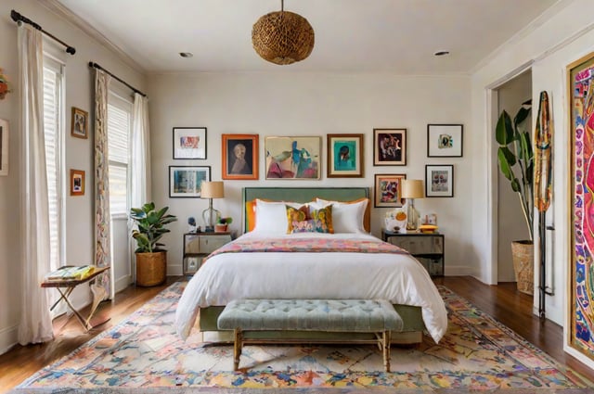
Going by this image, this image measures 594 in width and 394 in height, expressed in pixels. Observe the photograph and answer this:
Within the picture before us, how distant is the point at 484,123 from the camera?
15.4ft

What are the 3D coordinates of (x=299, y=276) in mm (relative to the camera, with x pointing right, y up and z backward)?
(18, -607, -2652)

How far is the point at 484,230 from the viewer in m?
4.72

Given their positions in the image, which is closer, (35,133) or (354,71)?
(35,133)

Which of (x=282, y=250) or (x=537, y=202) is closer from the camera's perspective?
(x=282, y=250)

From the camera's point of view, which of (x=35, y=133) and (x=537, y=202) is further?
(x=537, y=202)

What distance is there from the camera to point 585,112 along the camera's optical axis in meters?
2.45

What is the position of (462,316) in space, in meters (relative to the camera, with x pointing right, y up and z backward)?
(1.59, -1.15, -3.34)

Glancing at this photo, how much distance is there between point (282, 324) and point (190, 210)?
3300 mm

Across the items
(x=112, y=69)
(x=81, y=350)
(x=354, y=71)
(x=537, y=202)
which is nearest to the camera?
(x=81, y=350)

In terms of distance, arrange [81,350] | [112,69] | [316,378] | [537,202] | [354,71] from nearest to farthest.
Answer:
[316,378] < [81,350] < [537,202] < [112,69] < [354,71]

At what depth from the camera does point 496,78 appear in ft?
14.3

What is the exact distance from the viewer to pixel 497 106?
15.1 feet

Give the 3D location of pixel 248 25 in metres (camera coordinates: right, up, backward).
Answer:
(-0.50, 1.77, -3.61)

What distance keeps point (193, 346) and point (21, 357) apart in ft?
3.90

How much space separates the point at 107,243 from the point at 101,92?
66.1 inches

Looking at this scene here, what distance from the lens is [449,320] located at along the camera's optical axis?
128 inches

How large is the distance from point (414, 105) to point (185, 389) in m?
4.59

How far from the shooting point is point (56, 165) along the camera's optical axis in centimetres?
326

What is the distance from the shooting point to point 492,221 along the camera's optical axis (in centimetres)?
458

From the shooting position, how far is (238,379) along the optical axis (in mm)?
2225

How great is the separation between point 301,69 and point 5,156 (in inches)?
141

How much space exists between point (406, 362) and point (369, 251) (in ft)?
2.74
